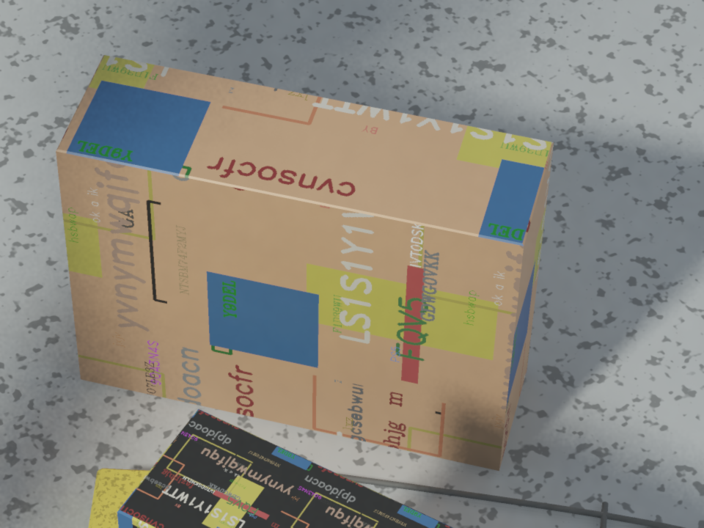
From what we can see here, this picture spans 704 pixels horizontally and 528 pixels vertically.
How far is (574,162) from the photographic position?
50.43 inches

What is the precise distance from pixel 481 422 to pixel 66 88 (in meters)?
0.353

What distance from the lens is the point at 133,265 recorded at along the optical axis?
109.1 centimetres

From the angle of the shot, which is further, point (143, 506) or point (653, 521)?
point (653, 521)

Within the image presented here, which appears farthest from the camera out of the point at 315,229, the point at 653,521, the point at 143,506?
the point at 653,521

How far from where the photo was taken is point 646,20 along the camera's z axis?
136.2 centimetres

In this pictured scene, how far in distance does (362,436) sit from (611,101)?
28.8 cm

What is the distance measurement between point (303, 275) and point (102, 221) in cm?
9.8

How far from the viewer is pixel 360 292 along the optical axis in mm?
1063

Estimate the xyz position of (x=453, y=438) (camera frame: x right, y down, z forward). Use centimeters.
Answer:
(5.0, 8.6, 112.4)

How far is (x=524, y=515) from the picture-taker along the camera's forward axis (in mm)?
1116

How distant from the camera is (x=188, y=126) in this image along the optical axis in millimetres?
1058

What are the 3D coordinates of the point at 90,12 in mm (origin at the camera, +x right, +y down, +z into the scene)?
(-155, -150, 1358)

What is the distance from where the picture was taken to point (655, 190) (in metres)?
1.267

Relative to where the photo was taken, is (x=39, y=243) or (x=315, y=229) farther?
(x=39, y=243)

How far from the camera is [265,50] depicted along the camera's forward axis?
1.338 metres

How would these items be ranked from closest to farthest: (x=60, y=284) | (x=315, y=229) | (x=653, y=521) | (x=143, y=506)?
(x=143, y=506) → (x=315, y=229) → (x=653, y=521) → (x=60, y=284)

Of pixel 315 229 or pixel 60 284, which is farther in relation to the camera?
pixel 60 284

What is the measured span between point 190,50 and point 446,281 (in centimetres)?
35.1

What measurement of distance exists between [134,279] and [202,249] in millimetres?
47

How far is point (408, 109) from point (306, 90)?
0.061 m

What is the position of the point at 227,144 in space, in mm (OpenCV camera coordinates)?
(-57, -55, 1050)

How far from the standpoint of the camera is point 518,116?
4.281ft
